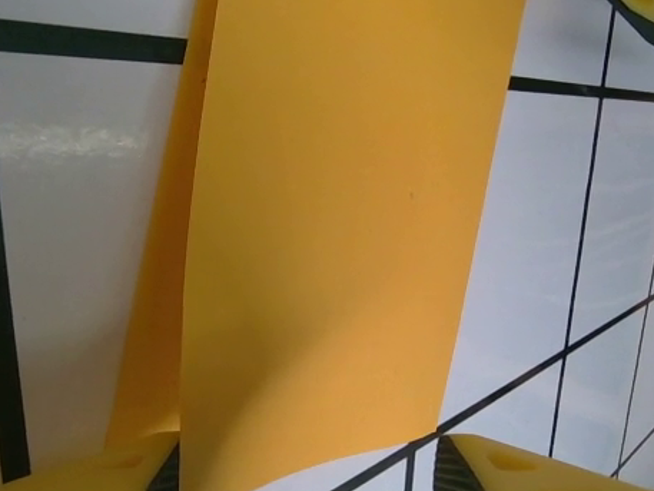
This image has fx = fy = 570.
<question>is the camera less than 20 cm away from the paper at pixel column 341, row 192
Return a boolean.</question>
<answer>true</answer>
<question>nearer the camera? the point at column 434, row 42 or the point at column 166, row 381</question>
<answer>the point at column 166, row 381</answer>
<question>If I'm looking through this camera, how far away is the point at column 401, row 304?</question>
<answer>about 14.2 cm</answer>
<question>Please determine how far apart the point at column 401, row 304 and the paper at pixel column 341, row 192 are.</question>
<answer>about 3.7 cm</answer>
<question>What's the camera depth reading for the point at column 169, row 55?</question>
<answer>about 8.7 cm</answer>
